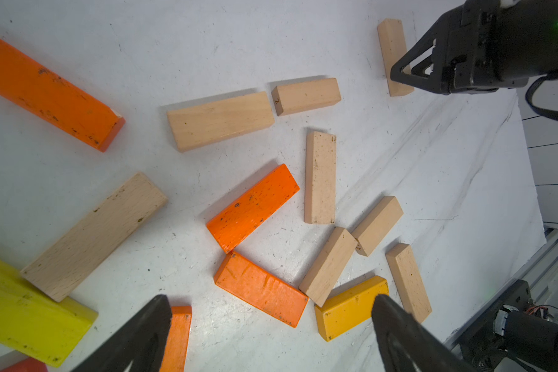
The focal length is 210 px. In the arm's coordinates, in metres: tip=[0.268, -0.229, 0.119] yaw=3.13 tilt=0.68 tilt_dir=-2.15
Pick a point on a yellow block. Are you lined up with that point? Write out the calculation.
Yellow block: at (345, 311)
Where the gripper would land, going straight down: (218, 254)
Gap right in the image ≈ 0.127 m
Gap up in the image ≈ -0.062 m
Image right, in the arm's axes = (cos(yaw), sin(yaw)) = (cos(3.13), sin(3.13)) = (-1.000, 0.012)
Image up, in the arm's axes = (-sin(yaw), cos(yaw)) = (-0.012, -1.000)
Move = gap right * image right + gap up * image up = 0.127 * (-1.000, 0.012) + (-0.062) * (-0.012, -1.000) = (-0.126, 0.064) m
Target = tip + move = (0.268, -0.229) + (-0.126, 0.064) = (0.142, -0.165) m
Length of the move = sqrt((-0.126)^2 + 0.064^2) = 0.141 m
Lined up (within 0.02 m)? 0.141 >= 0.02, so no
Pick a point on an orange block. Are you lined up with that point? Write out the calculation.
Orange block: at (61, 98)
Where the gripper would land, going straight down: (218, 254)
Gap right in the image ≈ -0.109 m
Gap up in the image ≈ 0.108 m
Image right, in the arm's axes = (cos(yaw), sin(yaw)) = (cos(3.13), sin(3.13)) = (-1.000, 0.012)
Image up, in the arm's axes = (-sin(yaw), cos(yaw)) = (-0.012, -1.000)
Move = gap right * image right + gap up * image up = -0.109 * (-1.000, 0.012) + 0.108 * (-0.012, -1.000) = (0.108, -0.109) m
Target = tip + move = (0.268, -0.229) + (0.108, -0.109) = (0.376, -0.338) m
Length of the move = sqrt(0.108^2 + (-0.109)^2) = 0.153 m
Lined up (within 0.02 m)? 0.153 >= 0.02, so no
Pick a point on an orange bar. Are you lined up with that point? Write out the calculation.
Orange bar: at (240, 276)
Where the gripper would land, going straight down: (218, 254)
Gap right in the image ≈ 0.016 m
Gap up in the image ≈ -0.017 m
Image right, in the arm's axes = (cos(yaw), sin(yaw)) = (cos(3.13), sin(3.13)) = (-1.000, 0.012)
Image up, in the arm's axes = (-sin(yaw), cos(yaw)) = (-0.012, -1.000)
Move = gap right * image right + gap up * image up = 0.016 * (-1.000, 0.012) + (-0.017) * (-0.012, -1.000) = (-0.016, 0.017) m
Target = tip + move = (0.268, -0.229) + (-0.016, 0.017) = (0.252, -0.212) m
Length of the move = sqrt((-0.016)^2 + 0.017^2) = 0.023 m
Lined up (within 0.02 m)? 0.023 >= 0.02, so no
